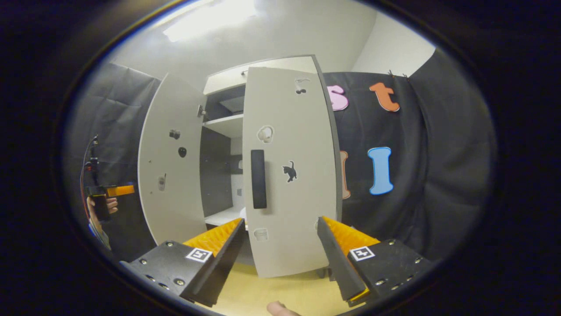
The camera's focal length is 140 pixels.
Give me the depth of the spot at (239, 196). The spot at (239, 196) sits about 73.1 cm away.
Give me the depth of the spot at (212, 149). The spot at (212, 149) sits about 60.4 cm away.
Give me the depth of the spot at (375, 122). The spot at (375, 122) sits about 71.8 cm away.
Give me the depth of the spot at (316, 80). The spot at (316, 80) sits about 40.0 cm away.
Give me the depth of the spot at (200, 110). The spot at (200, 110) sits about 47.2 cm away.
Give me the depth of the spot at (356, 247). The spot at (356, 247) sits about 7.6 cm away.
